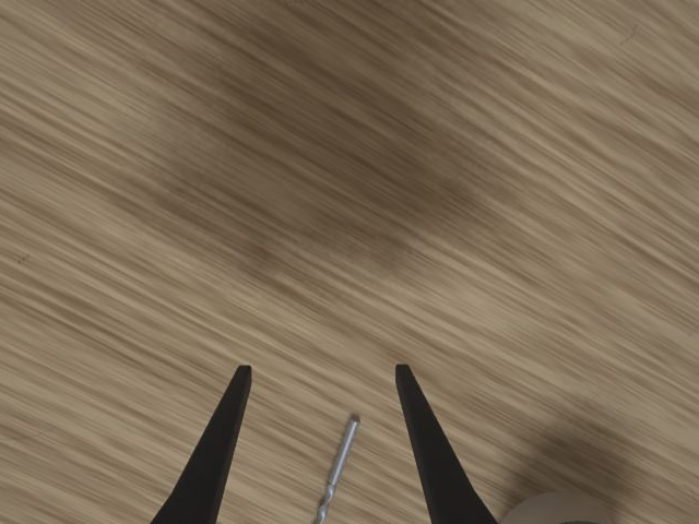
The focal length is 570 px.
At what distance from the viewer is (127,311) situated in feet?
0.571

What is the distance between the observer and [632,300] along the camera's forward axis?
7.09 inches

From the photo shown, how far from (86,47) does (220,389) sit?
4.20 inches

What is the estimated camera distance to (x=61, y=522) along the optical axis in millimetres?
190

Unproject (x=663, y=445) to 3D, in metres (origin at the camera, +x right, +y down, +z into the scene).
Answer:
(0.105, 0.062, 0.192)

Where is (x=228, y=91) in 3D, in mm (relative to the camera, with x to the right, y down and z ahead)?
(-34, -48, 160)

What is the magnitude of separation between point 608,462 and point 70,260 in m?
0.184

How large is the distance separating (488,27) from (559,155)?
1.65 inches

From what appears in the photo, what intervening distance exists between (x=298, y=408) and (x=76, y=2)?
5.26 inches

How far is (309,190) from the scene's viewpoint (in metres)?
0.168

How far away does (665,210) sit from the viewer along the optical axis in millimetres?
174

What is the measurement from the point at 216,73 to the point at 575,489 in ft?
0.577

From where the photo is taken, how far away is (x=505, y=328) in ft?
0.592

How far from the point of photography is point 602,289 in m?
0.179

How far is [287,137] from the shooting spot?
0.538ft

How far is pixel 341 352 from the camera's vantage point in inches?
7.08

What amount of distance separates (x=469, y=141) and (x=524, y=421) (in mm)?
93

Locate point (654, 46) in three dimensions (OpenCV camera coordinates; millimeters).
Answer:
(86, -61, 162)
